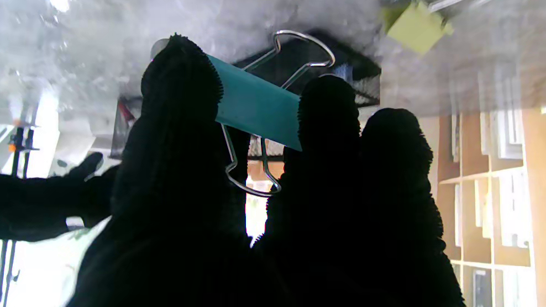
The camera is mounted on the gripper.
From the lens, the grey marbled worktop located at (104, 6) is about 224 mm away.
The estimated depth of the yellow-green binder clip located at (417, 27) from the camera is 199 mm.
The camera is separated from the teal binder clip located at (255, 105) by 110 mm.
